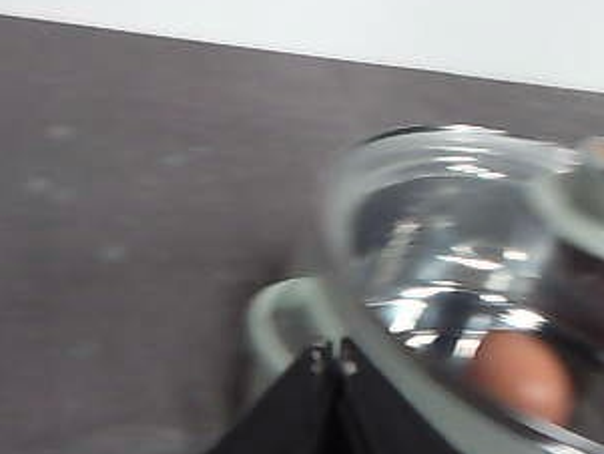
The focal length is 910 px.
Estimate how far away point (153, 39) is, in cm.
83.9
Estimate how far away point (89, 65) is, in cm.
75.3
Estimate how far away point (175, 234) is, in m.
0.579
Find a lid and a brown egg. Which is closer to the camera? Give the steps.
Lid: at (600, 264), depth ≈ 36.0 cm
Brown egg: at (514, 368), depth ≈ 41.0 cm
Depths: 36.0 < 41.0
Closer: lid
